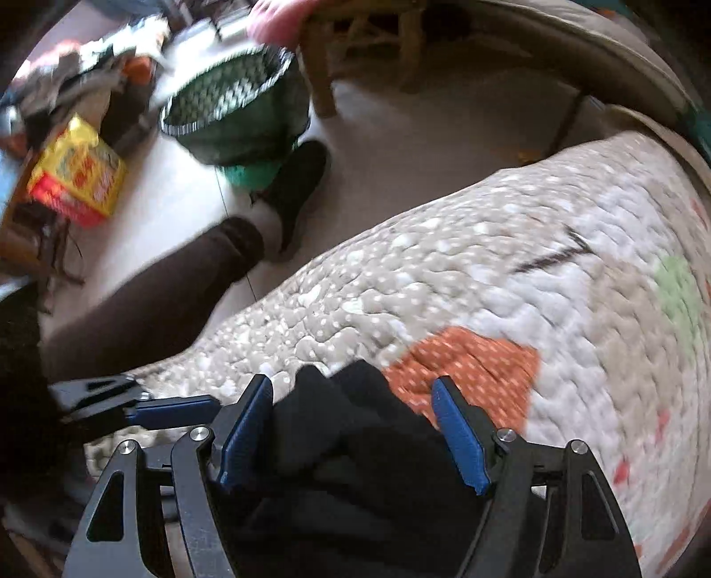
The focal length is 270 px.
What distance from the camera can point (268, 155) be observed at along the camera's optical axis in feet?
1.434

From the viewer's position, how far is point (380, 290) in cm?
14.4

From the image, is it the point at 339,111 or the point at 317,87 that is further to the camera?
the point at 339,111

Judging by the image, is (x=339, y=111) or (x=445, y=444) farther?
(x=339, y=111)

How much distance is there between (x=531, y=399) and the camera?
4.02 inches

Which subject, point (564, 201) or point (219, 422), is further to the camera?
point (564, 201)

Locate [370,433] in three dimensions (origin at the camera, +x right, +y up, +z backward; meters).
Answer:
(0.007, -0.047, -0.094)

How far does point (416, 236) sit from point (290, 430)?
0.422ft

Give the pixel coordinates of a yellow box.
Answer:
(76, 178)

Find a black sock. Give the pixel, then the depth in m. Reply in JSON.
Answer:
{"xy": [292, 186], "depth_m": 0.416}

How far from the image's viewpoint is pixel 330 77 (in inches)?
18.22

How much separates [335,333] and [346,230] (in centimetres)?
38.2

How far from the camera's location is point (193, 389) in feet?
0.515

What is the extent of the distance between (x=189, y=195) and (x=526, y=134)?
86.8cm

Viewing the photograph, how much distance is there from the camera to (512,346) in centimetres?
11.2

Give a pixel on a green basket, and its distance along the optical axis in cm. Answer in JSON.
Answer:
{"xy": [236, 111], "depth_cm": 30.2}

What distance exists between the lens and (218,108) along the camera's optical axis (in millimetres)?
446

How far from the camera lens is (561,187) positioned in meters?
0.139

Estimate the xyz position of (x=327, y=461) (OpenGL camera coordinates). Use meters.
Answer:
(-0.009, -0.059, -0.092)

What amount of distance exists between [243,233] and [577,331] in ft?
1.275
